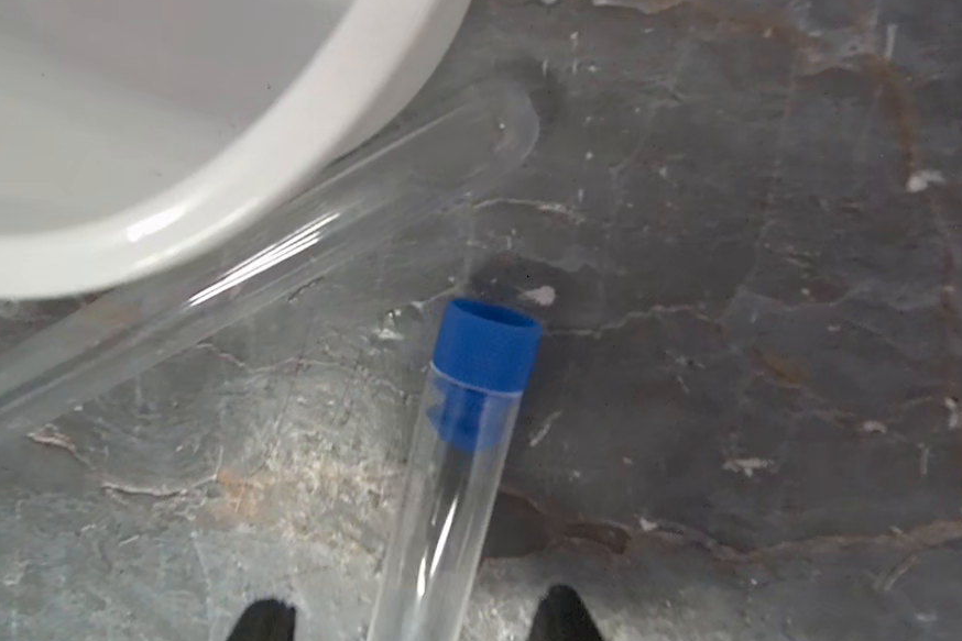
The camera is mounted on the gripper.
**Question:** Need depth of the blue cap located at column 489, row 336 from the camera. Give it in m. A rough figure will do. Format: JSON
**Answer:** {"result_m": 0.12}

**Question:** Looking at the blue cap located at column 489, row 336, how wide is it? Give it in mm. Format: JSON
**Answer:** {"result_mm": 16}

